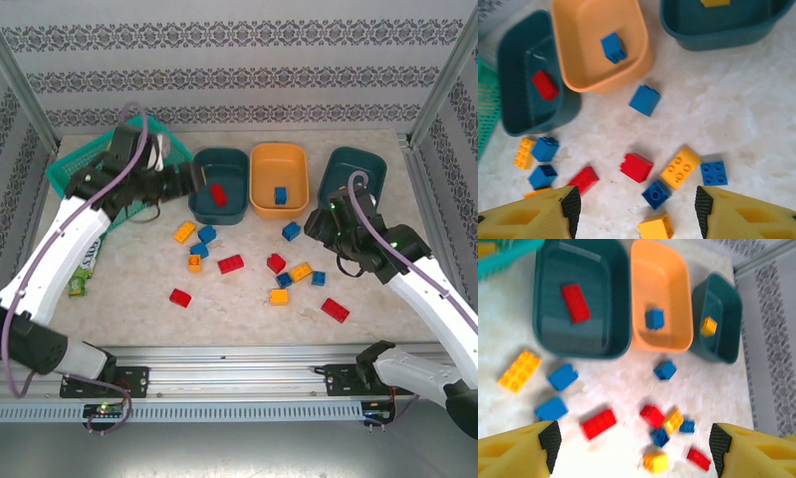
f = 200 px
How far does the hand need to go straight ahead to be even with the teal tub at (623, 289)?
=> 34.0 cm
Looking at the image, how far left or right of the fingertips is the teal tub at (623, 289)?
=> 2.4 cm to the left
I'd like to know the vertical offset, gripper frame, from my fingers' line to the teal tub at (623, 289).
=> 2.8 cm up
